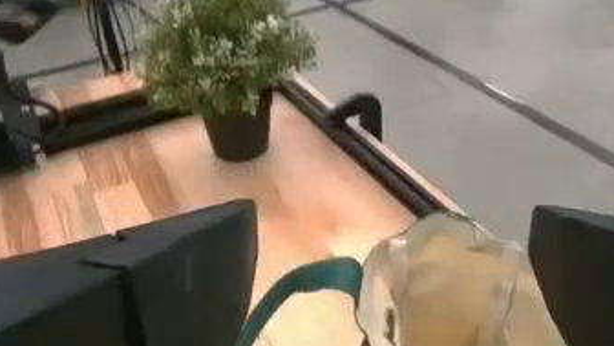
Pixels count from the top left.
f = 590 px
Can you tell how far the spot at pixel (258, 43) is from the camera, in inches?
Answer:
Approx. 22.7 inches
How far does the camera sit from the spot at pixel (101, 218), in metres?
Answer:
Approx. 0.629 metres
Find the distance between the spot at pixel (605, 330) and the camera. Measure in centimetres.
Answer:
Approx. 8.6 centimetres
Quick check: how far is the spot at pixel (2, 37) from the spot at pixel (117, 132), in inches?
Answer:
Approx. 13.0 inches
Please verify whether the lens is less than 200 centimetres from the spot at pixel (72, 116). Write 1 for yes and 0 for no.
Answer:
1
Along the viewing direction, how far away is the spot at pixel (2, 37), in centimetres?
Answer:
Approx. 43.8 centimetres
